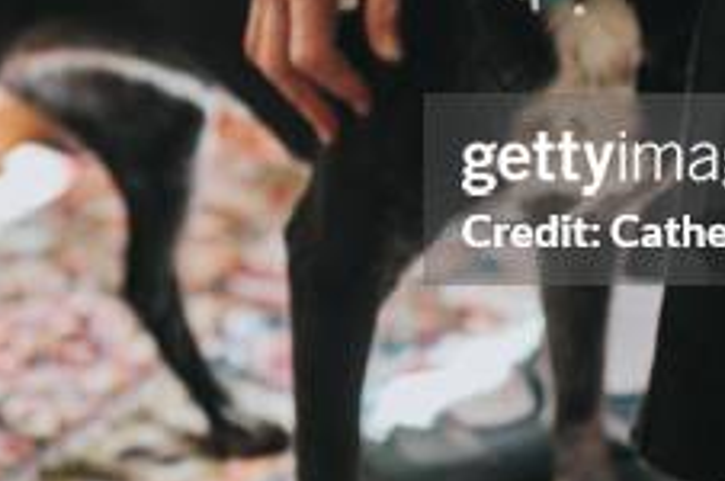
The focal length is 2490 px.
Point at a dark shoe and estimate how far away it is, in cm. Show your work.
Pixel: (463, 453)
Edge pixels: (364, 479), (546, 431)
Size in the image = sqrt((546 - 364)^2 + (479 - 431)^2) = 188 px
Actual size ≈ 9.7 cm
Depth = focal length * actual size / size in the image = 2490 * 9.7 / 188 = 128.5 cm
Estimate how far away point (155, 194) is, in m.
1.342
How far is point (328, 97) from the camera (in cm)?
106.1
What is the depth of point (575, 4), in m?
1.030
